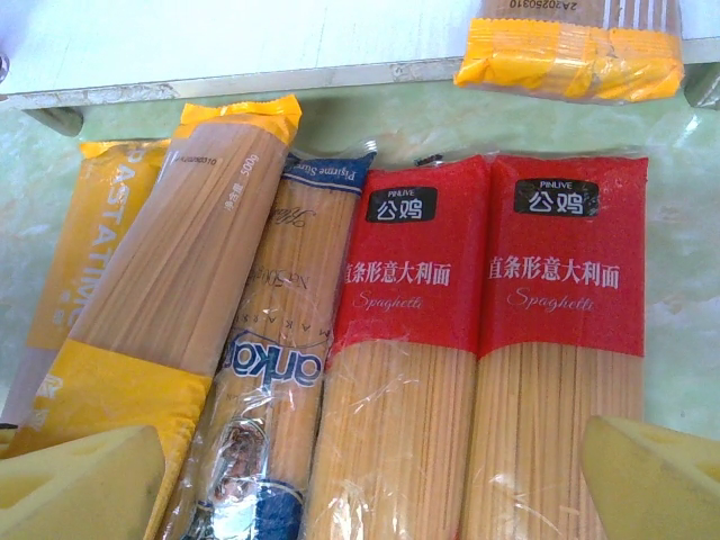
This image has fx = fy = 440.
Input: What's the remaining forward stroke to the metal leg at 61,118? Tell me briefly.
Output: Around 29.6 cm to go.
Input: Which way and how far, horizontally and vertically, to line the fingers up with the yellow spaghetti pack at 601,51? Tell me briefly.
Output: Approximately 9.2 cm to the right and 7.9 cm up.
Input: How far ahead of the fingertips, along the approach axis, is the yellow spaghetti pack at 601,51? Tell me briefly.
Output: 12.2 cm from the fingertips.
Input: By how much, and which way, is the metal leg at 61,118 off to the side of the gripper? Tell me briefly.
Output: Best guess: 24.3 cm to the left.
